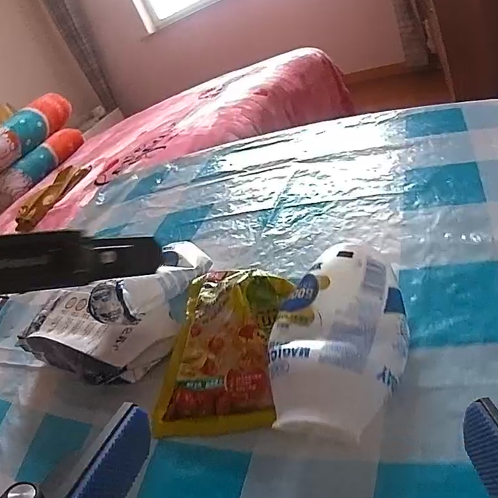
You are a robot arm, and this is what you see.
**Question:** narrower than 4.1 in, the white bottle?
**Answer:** yes

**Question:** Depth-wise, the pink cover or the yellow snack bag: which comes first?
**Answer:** the yellow snack bag

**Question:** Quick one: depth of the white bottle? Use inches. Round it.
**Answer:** 7 in

